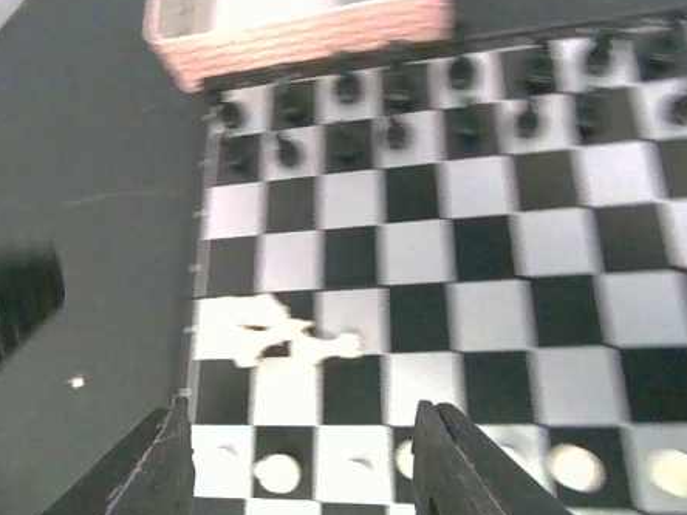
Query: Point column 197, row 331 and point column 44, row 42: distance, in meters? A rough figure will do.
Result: 0.28 meters
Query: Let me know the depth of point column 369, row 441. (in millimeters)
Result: 271 millimeters
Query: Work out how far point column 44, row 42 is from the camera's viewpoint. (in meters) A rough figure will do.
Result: 0.43 meters
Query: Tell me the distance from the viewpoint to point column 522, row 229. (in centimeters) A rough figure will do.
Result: 29 centimeters
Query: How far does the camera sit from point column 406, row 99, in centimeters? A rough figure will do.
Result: 32 centimeters
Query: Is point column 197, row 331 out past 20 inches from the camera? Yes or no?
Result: no
